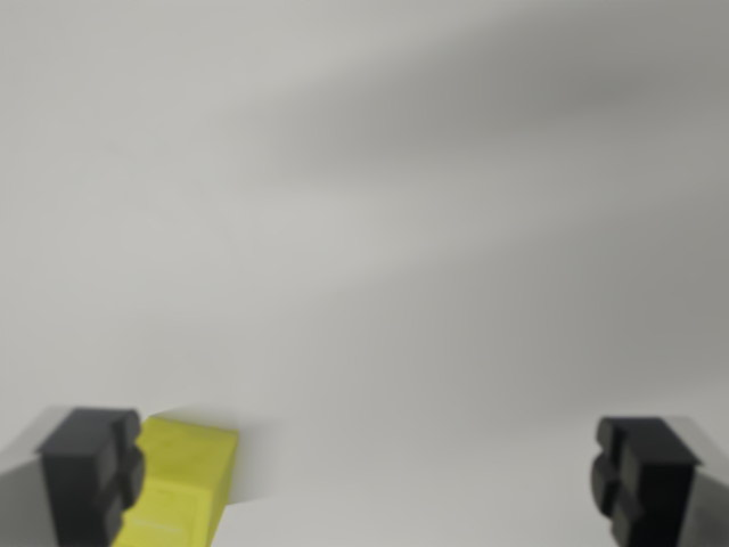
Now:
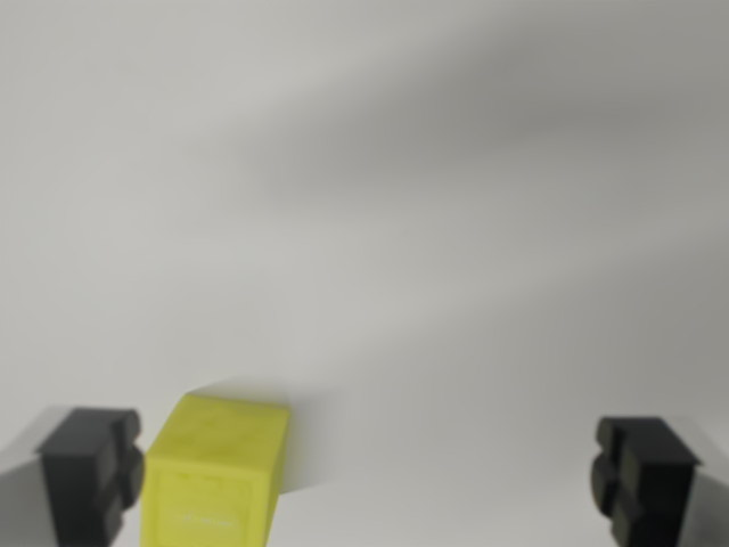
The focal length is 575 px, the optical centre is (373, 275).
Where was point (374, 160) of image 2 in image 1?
[317, 232]
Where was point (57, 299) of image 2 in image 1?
[43, 330]
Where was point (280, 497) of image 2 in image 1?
[226, 507]
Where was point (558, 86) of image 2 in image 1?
[470, 183]
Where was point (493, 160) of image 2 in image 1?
[416, 238]
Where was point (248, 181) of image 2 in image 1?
[211, 243]
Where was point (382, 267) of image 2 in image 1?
[321, 319]
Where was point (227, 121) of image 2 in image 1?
[195, 193]
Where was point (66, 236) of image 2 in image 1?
[54, 279]
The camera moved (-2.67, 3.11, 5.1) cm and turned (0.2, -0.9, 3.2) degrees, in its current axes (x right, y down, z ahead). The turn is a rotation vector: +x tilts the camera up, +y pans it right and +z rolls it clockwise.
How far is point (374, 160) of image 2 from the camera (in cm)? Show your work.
Same point in image 1: (317, 232)
Lens distortion: small
Without the rotation = (317, 232) rotated by (-0.2, 0.9, -3.2) degrees = (324, 237)
Parallax in y = 237 − 160 = 77 px
Pixels from centre = 237 − 275 = -38 px
Depth = (focal length × move down − pixels from centre × move ahead) / parallax = (575 × 3.11 − (-38) × 5.1) / 77 = (1788.25 − (-193.8)) / 77 = 1982.05 / 77 = 25.7 cm
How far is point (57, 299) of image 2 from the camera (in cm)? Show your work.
Same point in image 1: (43, 330)
Lens distortion: small
Without the rotation = (43, 330) rotated by (-0.2, 0.9, -3.2) degrees = (58, 349)
Parallax in y = 349 − 299 = 50 px
Pixels from centre = 349 − 275 = 74 px
Depth = (focal length × move down − pixels from centre × move ahead) / parallax = (575 × 3.11 − 74 × 5.1) / 50 = (1788.25 − 377.4) / 50 = 1410.85 / 50 = 28.2 cm
